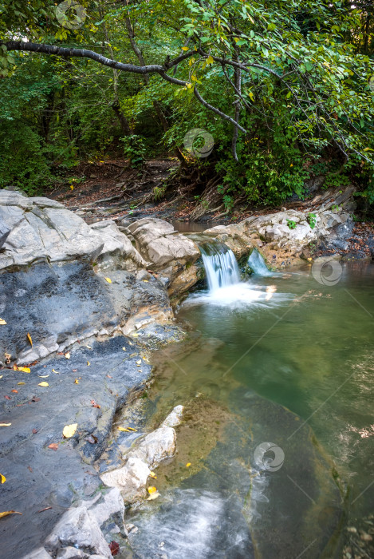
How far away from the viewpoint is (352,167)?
11078 mm

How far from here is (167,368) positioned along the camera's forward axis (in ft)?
14.6

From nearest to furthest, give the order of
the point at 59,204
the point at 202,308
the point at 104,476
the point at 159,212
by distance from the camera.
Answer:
1. the point at 104,476
2. the point at 59,204
3. the point at 202,308
4. the point at 159,212

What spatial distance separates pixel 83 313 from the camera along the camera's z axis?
4.70 meters

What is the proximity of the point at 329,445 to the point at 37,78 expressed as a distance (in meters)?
19.4

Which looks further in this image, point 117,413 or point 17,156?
point 17,156

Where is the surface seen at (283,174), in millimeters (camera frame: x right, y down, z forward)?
(3143, -3416, 10812)

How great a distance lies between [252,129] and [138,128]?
1301cm

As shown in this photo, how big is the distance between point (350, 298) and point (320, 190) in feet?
17.9

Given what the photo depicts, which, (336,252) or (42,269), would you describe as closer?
(42,269)

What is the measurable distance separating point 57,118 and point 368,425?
75.3 ft

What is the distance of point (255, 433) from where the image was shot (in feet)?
10.9

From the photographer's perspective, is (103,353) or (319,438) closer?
(319,438)

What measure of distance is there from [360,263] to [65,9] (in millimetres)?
9156

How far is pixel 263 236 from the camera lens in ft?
31.7

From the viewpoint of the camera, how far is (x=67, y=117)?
19250 millimetres

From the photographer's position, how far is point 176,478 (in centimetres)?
277

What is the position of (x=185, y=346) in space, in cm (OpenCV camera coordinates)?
(-2, 102, 511)

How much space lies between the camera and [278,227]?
9.80 meters

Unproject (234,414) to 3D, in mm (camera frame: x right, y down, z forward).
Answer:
(507, 1456, 3576)

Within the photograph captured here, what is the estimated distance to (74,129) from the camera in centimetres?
2100

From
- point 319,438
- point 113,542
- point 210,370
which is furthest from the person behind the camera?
point 210,370

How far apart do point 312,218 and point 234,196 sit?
3.21 metres
